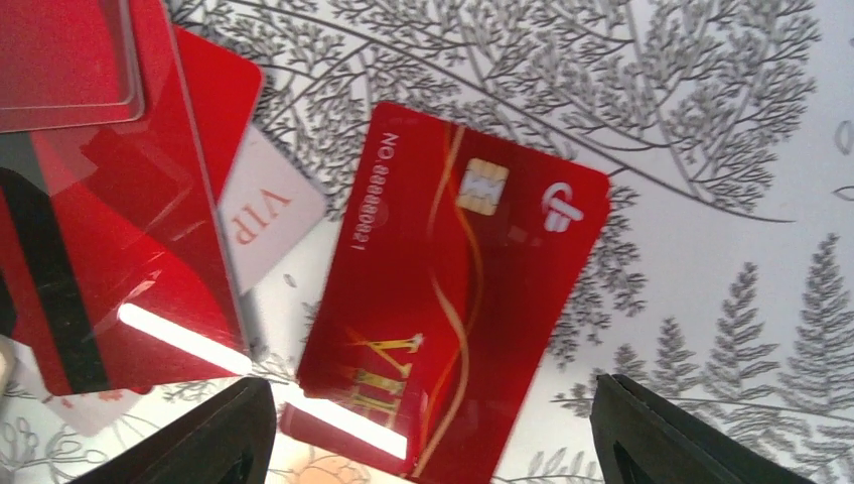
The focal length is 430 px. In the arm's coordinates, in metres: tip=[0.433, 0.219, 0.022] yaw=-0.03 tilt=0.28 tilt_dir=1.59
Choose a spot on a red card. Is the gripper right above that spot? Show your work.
Red card: pixel (475, 216)
Where the gripper would land: (438, 378)
Offset right in the picture: about 0.009 m
Offset up in the picture: about 0.039 m
Picture right, in the arm's axes = (cos(yaw), sin(yaw)) = (cos(-0.03), sin(-0.03)) = (1.000, -0.030)
Picture up, in the arm's axes = (-sin(yaw), cos(yaw)) = (0.030, 1.000)
Move = offset right * picture right + offset up * picture up = 0.009 * (1.000, -0.030) + 0.039 * (0.030, 1.000) = (0.010, 0.039) m
Goal = tip + move = (0.433, 0.219) + (0.010, 0.039) = (0.443, 0.258) m
Distance to move = sqrt(0.010^2 + 0.039^2) = 0.040 m
Lined up (within 0.02 m)? 0.040 >= 0.02, so no
